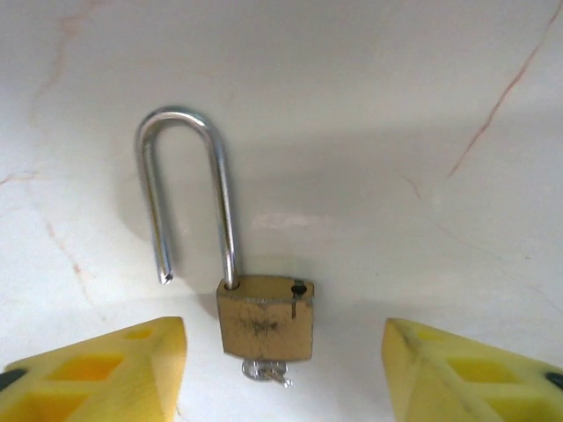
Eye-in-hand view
Q: The small silver key located at 266,371 — depth?
A) 6 cm
B) 12 cm
A: B
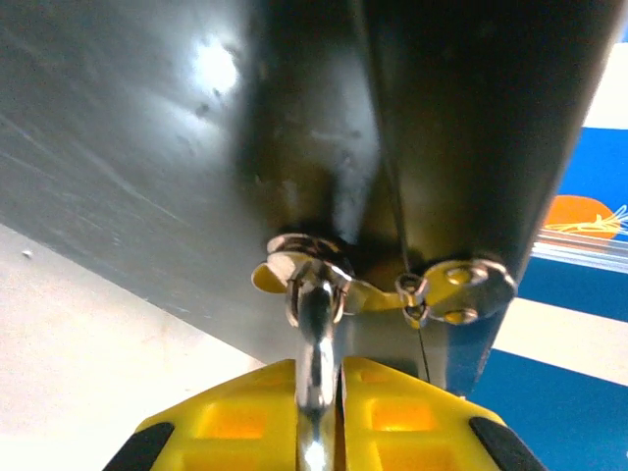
Q: Point 465,406 — depth?
A) 4 cm
B) 7 cm
A: B
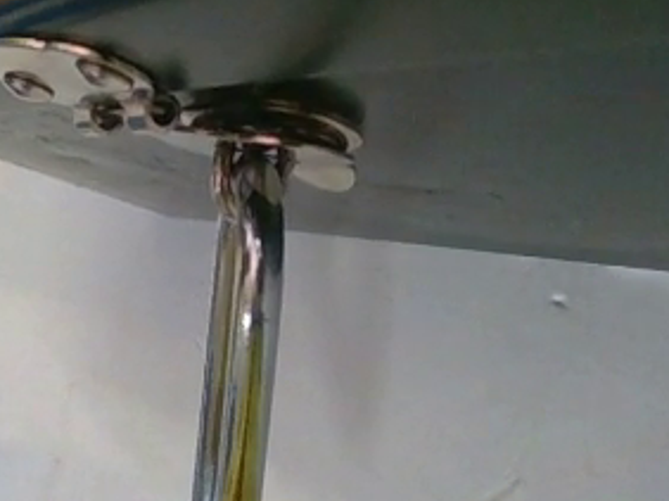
Q: The padlock located at 236,371 — depth?
A) 24 cm
B) 8 cm
C) 14 cm
A: B
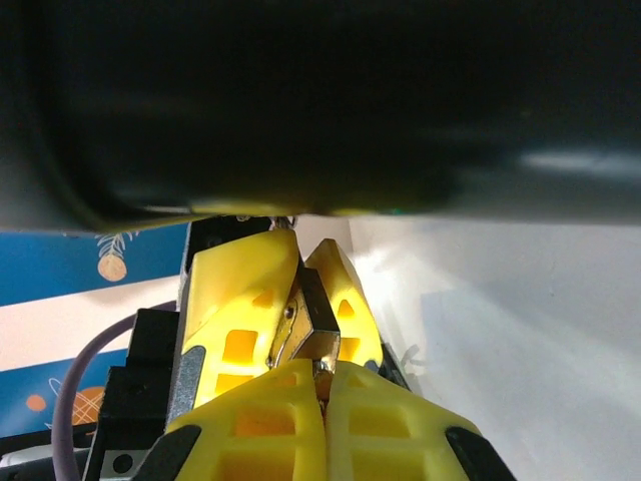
Q: The padlock located at 318,336 — depth?
A) 4 cm
B) 6 cm
C) 2 cm
D) 9 cm
A: D
